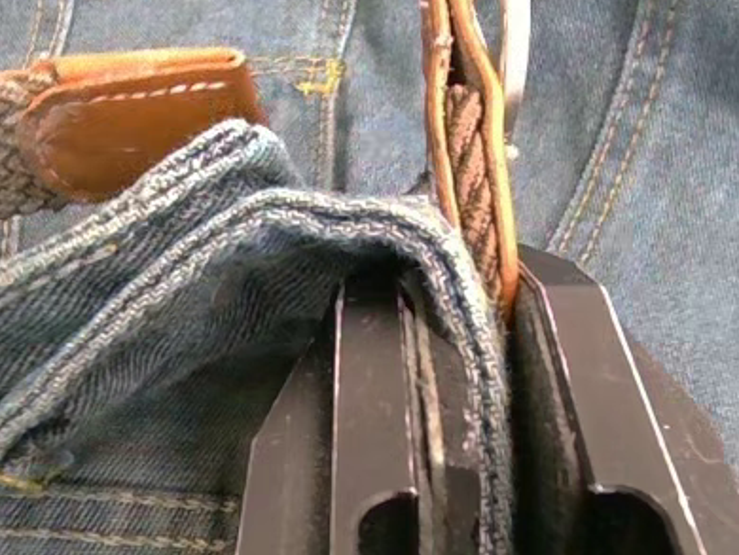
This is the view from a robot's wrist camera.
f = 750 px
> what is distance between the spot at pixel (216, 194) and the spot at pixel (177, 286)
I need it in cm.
about 1.1 centimeters
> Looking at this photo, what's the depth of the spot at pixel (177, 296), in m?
about 0.080 meters
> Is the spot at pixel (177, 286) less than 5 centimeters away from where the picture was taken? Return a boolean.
false
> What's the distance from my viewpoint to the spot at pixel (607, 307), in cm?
about 6.9 centimeters
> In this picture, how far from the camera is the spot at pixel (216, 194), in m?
about 0.082 meters
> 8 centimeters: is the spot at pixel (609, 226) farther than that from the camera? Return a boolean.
true
